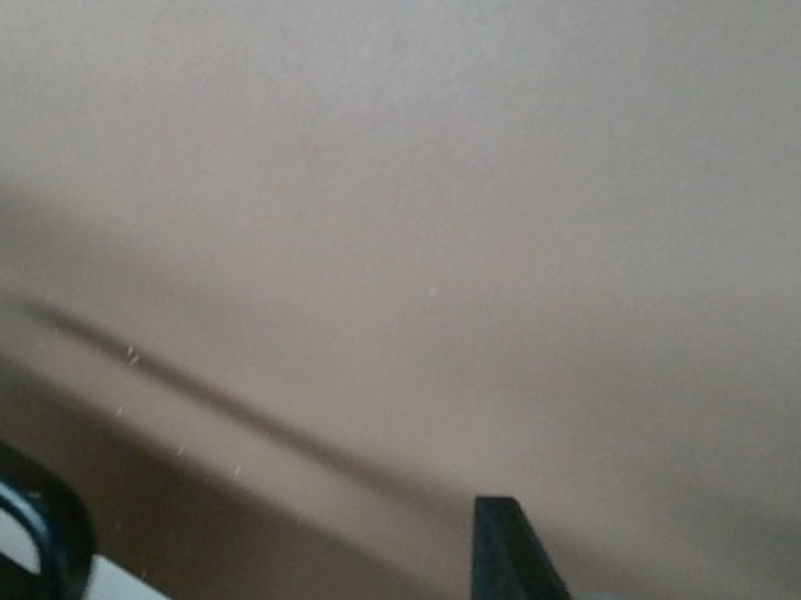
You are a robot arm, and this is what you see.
Pointing the fingers straight at the handle seen at (18, 485) calls for a shift of 5 cm to the left and 0 cm up.
The handle seen at (18, 485) appears at a camera distance of 17 cm.
